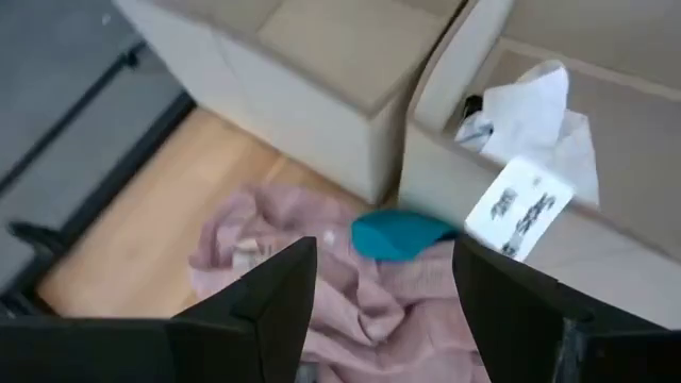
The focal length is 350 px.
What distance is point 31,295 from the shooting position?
39.7cm

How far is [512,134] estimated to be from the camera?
0.336 m

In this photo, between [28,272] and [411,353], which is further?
[28,272]

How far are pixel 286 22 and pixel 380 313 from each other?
0.414m

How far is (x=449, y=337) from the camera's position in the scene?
0.268 m

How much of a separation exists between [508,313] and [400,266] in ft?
0.734

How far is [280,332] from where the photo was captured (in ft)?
0.235

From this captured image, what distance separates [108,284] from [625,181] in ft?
1.916

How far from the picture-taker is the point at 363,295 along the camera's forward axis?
28.6 cm

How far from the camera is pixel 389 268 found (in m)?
0.294

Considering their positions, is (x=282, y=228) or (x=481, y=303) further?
(x=282, y=228)

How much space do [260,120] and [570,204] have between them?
28.4 centimetres

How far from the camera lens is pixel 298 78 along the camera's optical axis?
0.228 metres

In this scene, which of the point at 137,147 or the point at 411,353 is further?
the point at 137,147

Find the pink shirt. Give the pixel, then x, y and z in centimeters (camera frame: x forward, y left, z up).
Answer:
[341,313], at (29.2, 0.2, -10.0)

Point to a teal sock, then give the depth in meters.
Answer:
[399,234], 0.290 meters

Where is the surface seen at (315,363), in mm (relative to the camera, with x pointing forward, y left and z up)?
(306, 25, -150)

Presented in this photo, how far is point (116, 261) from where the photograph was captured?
40.0 centimetres

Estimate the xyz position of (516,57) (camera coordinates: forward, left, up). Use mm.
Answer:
(431, -218, 173)
